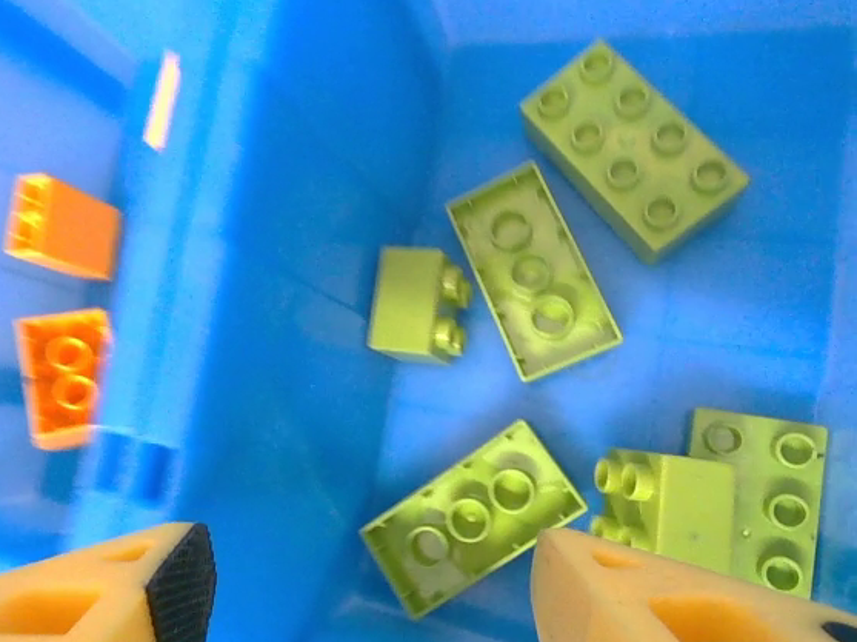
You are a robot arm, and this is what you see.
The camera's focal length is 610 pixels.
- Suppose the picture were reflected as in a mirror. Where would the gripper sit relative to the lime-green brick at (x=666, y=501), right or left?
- right
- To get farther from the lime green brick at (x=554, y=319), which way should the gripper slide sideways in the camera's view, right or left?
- left
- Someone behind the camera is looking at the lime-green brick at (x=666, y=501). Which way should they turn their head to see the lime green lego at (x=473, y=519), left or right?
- left
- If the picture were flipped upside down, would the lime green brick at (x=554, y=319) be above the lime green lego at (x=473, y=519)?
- no
